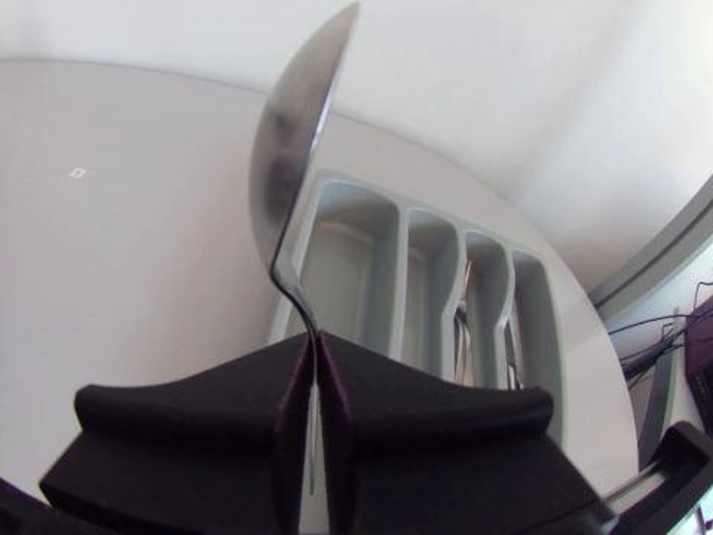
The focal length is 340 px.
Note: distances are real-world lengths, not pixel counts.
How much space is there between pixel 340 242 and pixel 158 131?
0.272m

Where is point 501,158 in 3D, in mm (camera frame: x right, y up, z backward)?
(264, 190, -545)

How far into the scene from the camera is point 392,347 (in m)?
0.236

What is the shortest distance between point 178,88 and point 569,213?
772 mm

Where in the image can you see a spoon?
[297,164]

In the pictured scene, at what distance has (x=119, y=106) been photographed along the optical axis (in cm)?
34.9

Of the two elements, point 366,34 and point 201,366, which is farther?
point 366,34

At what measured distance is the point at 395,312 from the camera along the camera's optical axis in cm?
25.3

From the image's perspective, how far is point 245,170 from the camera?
357 mm

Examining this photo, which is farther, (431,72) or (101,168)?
(431,72)

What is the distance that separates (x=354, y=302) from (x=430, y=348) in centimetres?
8.2

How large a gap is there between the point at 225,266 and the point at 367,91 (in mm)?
361

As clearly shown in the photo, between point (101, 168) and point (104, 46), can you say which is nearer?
point (101, 168)

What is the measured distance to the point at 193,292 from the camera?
258mm

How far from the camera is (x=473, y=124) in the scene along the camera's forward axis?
1.640 ft

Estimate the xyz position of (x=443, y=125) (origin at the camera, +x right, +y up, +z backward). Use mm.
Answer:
(148, 231, -511)

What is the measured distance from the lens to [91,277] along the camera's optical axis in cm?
22.5

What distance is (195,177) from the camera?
1.067 feet
